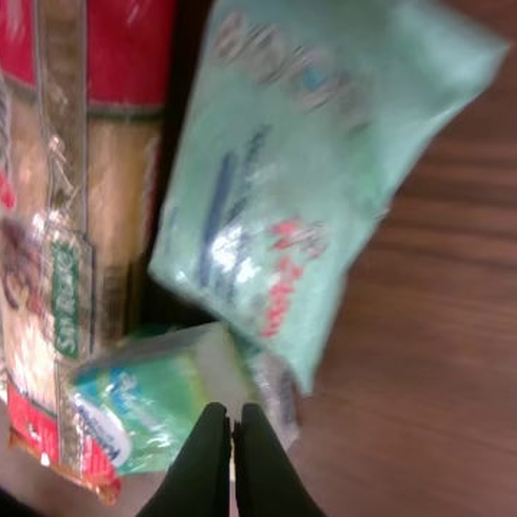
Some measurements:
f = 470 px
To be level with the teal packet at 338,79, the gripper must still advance 47 millimeters.
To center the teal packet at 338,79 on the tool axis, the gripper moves 26 millimeters right and 63 millimeters up.
